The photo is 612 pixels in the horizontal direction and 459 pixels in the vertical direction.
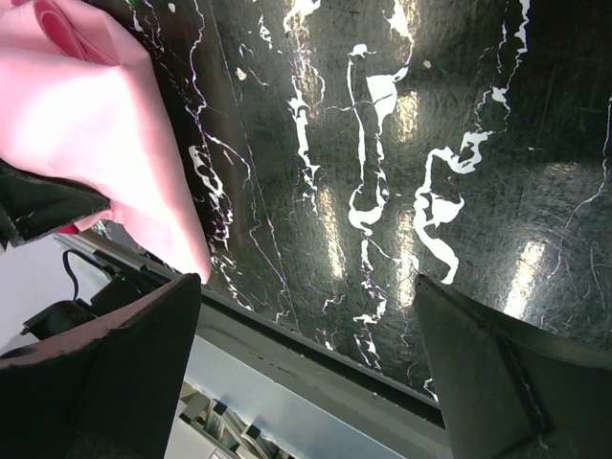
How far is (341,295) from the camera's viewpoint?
11.06 inches

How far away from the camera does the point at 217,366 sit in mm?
654

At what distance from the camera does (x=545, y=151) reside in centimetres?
13.7

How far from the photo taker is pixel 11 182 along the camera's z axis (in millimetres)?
319

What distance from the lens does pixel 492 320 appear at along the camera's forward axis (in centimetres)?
9.5

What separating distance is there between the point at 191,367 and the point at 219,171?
26.64 inches

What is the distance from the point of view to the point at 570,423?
0.061 metres

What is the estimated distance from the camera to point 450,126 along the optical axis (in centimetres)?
15.1

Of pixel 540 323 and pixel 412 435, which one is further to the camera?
pixel 412 435

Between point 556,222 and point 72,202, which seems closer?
point 556,222

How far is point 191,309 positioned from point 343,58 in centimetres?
11.9

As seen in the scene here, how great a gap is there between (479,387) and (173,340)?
0.296 feet

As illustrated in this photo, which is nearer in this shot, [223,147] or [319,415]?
[223,147]

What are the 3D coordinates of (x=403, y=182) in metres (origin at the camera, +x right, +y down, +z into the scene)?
(0.048, -0.023, 0.183)

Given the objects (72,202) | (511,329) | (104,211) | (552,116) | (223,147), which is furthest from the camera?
(104,211)

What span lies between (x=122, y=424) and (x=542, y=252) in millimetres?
170

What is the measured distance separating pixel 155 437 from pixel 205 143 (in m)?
0.190

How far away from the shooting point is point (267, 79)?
0.621ft

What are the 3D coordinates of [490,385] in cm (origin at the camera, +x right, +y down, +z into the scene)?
(4.3, 3.6, 8.6)

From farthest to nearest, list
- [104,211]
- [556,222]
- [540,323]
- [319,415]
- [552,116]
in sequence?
[319,415] > [104,211] > [540,323] > [556,222] > [552,116]

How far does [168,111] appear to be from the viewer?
25.5cm

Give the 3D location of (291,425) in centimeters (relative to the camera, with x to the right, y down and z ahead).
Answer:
(-2.5, 33.7, 63.6)

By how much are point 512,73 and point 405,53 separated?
3.9cm
